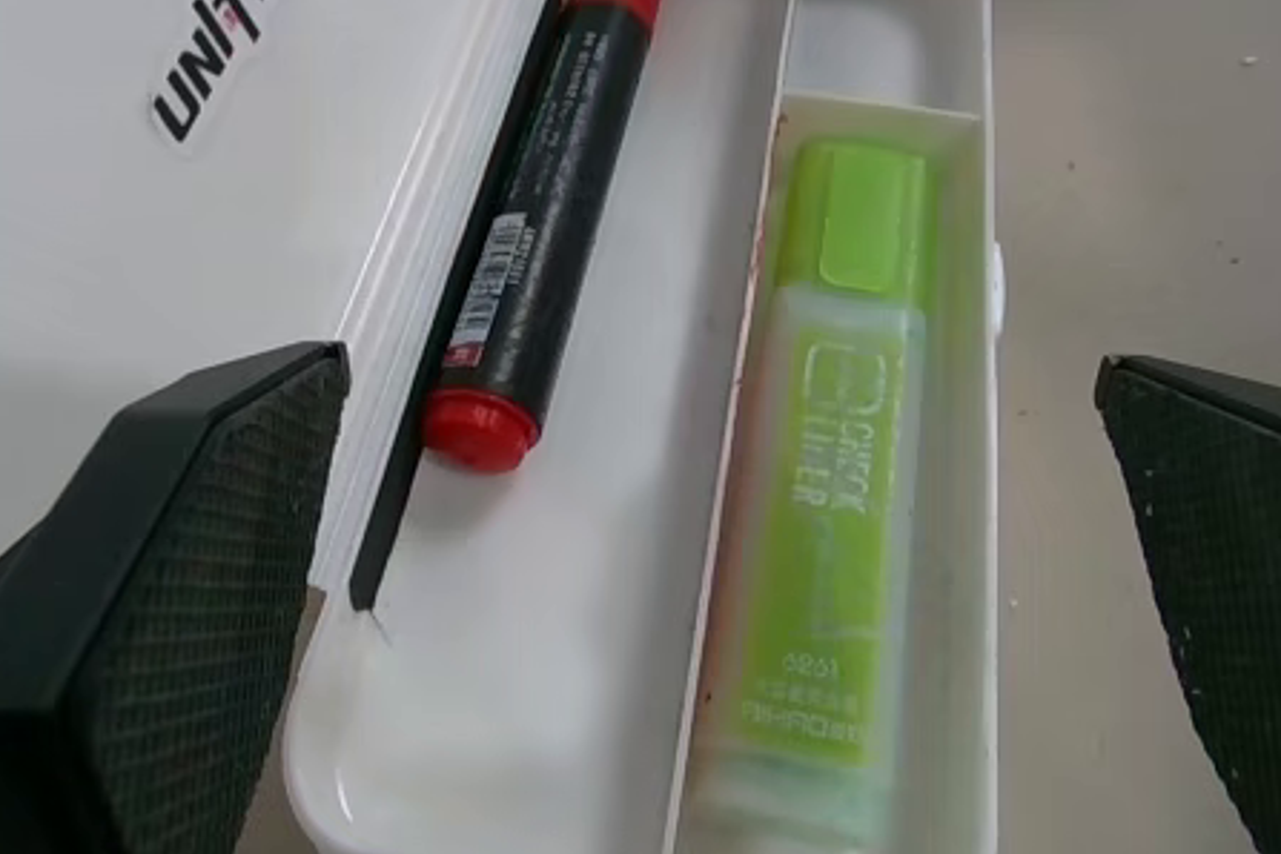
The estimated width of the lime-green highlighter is 1.0 in.
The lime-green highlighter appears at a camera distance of 5.7 in.
